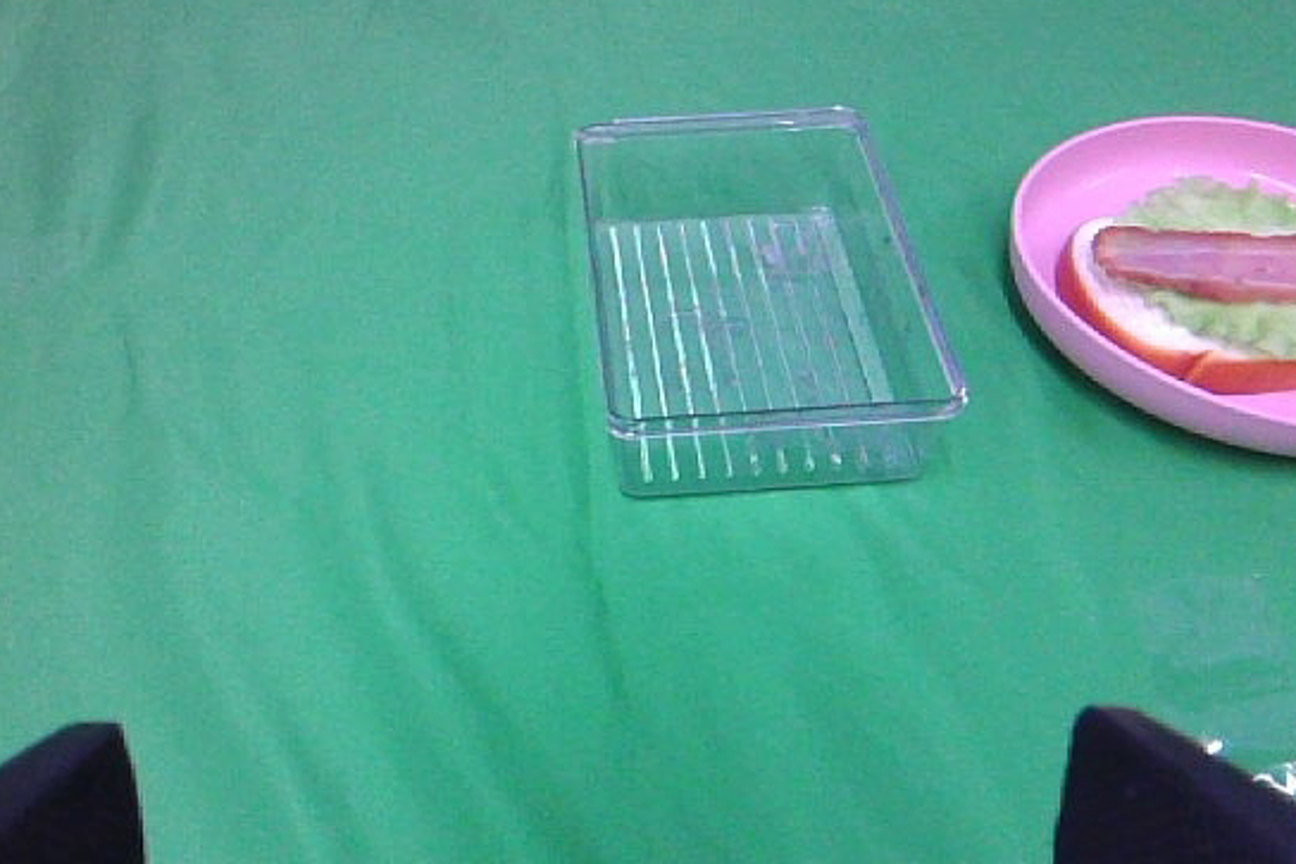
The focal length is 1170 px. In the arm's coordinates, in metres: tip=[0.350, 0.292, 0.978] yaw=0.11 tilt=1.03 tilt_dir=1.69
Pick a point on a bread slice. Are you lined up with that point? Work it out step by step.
Bread slice: at (1108, 303)
Where the gripper would land if it went straight down: below the image
Error right in the image ≈ 0.215 m
Error up in the image ≈ 0.318 m
Image right, in the arm's axes = (cos(yaw), sin(yaw)) = (cos(0.11), sin(0.11)) = (0.994, 0.110)
Image up, in the arm's axes = (-sin(yaw), cos(yaw)) = (-0.110, 0.994)
Move = error right × image right + error up × image up = 0.215 × (0.994, 0.110) + 0.318 × (-0.110, 0.994) = (0.179, 0.340) m
Target = tip + move = (0.350, 0.292) + (0.179, 0.340) = (0.529, 0.632) m
Length of the move = √(0.179² + 0.340²) = 0.384 m
Lined up (within 0.02 m)? 0.384 ≥ 0.02, so no
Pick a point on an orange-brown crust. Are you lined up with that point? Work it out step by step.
Orange-brown crust: at (1213, 372)
Where the gripper would land if it went straight down: below the image
Error right in the image ≈ 0.251 m
Error up in the image ≈ 0.284 m
Image right, in the arm's axes = (cos(yaw), sin(yaw)) = (cos(0.11), sin(0.11)) = (0.994, 0.110)
Image up, in the arm's axes = (-sin(yaw), cos(yaw)) = (-0.110, 0.994)
Move = error right × image right + error up × image up = 0.251 × (0.994, 0.110) + 0.284 × (-0.110, 0.994) = (0.218, 0.310) m
Target = tip + move = (0.350, 0.292) + (0.218, 0.310) = (0.568, 0.602) m
Length of the move = √(0.218² + 0.310²) = 0.379 m
Lined up (within 0.02 m)? 0.379 ≥ 0.02, so no
